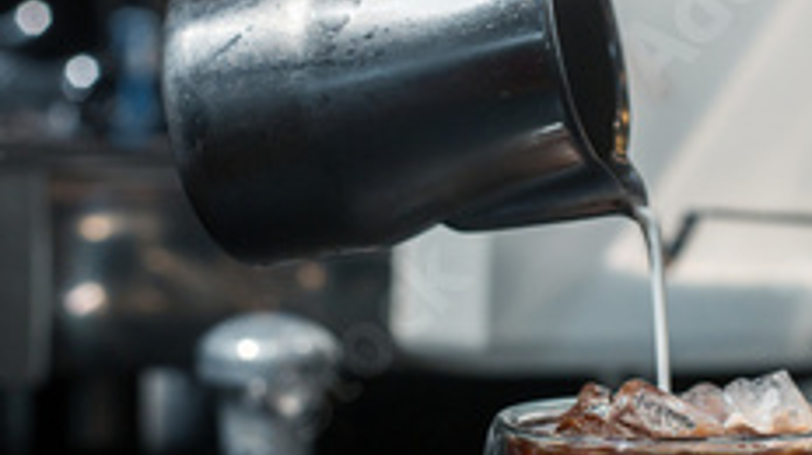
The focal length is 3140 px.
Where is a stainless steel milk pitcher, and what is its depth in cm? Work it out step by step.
Location: (400, 85)
Edge pixels: (169, 120), (621, 50)
Span in pixels = sqrt((621 - 169)^2 + (120 - 50)^2) = 457 px
Physical span ≈ 10.2 cm
Distance from the camera = focal length * physical span / span in pixels = 3140 * 10.2 / 457 = 70.1 cm
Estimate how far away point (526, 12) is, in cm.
68.9
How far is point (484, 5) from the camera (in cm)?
69.2
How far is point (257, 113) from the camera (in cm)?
69.8
